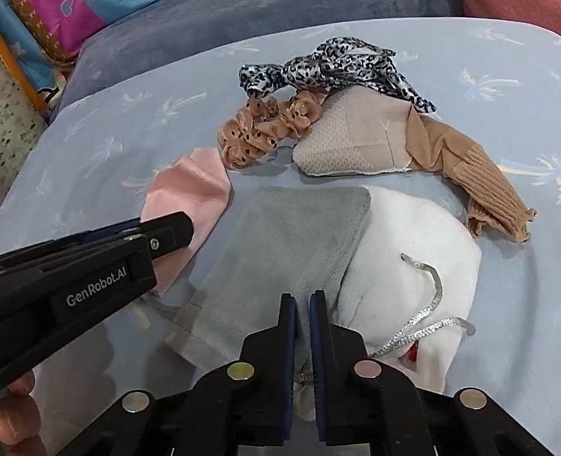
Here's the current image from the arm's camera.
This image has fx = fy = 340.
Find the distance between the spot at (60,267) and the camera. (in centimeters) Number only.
8.1
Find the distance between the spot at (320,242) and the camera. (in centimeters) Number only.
14.0
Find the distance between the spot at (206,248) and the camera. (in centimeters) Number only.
18.0
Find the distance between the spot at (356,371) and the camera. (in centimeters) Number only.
7.6
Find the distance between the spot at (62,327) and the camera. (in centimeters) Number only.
8.2
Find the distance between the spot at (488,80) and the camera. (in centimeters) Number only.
19.9
